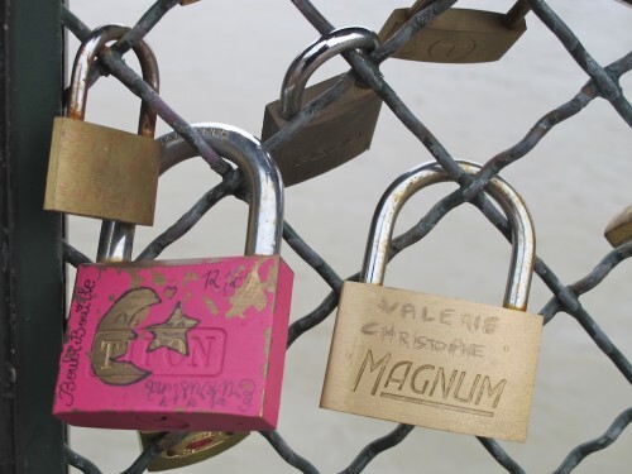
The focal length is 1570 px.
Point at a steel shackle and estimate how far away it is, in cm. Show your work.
Pixel: (253, 176)
Opposite edges: (104, 228), (279, 176)
Size in pixels = sqrt((279 - 104)^2 + (228 - 176)^2) = 183 px
Actual size ≈ 4.6 cm
Depth = focal length * actual size / size in pixels = 1570 * 4.6 / 183 = 39.5 cm
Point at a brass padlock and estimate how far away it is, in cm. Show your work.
Pixel: (437, 336)
Opposite edges: (432, 427), (440, 167)
Size in pixels = sqrt((440 - 432)^2 + (427 - 167)^2) = 260 px
Actual size ≈ 6.7 cm
Depth = focal length * actual size / size in pixels = 1570 * 6.7 / 260 = 40.5 cm
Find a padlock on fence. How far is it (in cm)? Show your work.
Pixel: (185, 326)
Opposite edges: (104, 427), (281, 182)
Size in pixels = sqrt((281 - 104)^2 + (427 - 182)^2) = 302 px
Actual size ≈ 7.3 cm
Depth = focal length * actual size / size in pixels = 1570 * 7.3 / 302 = 38.0 cm
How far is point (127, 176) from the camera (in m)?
0.383
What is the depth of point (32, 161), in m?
0.387
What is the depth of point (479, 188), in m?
0.403
